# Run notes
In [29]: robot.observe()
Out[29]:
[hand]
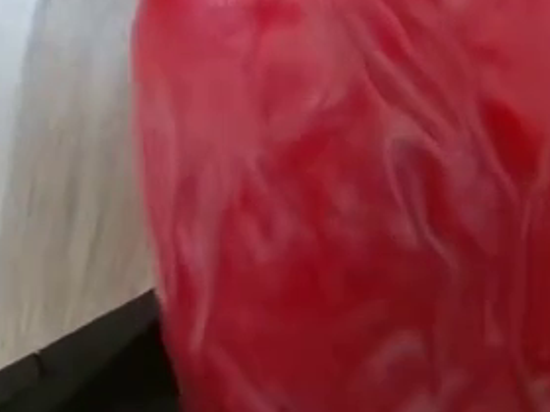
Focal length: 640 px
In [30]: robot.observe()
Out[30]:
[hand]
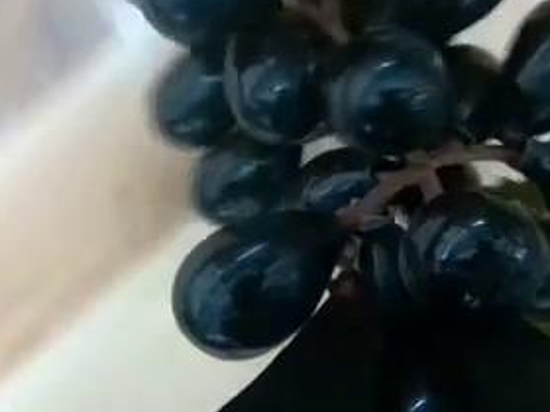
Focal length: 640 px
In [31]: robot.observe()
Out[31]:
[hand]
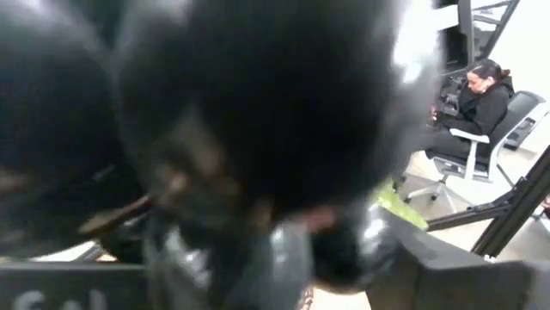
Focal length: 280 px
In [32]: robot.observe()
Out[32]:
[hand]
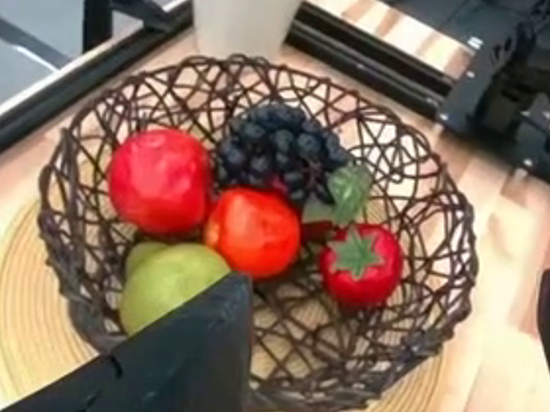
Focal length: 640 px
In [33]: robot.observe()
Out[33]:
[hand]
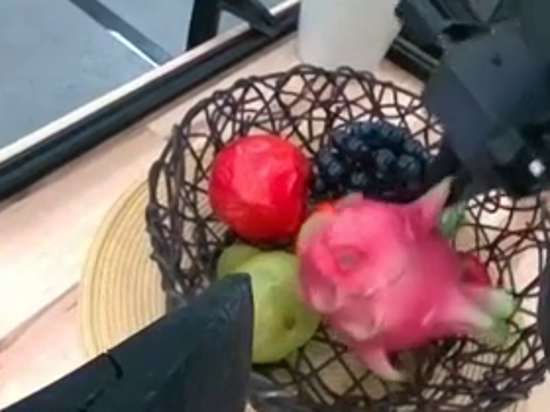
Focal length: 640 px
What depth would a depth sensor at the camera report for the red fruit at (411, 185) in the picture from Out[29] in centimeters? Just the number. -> 6.6
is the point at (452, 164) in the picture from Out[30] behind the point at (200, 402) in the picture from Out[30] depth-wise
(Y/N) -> N
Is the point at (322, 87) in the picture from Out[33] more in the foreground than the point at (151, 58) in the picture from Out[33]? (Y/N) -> Y
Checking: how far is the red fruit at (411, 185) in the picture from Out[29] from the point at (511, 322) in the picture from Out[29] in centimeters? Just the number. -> 2.0
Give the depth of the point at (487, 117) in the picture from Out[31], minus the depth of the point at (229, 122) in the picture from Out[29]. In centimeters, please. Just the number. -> 192.6
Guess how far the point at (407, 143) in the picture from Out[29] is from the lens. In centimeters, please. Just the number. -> 6.6
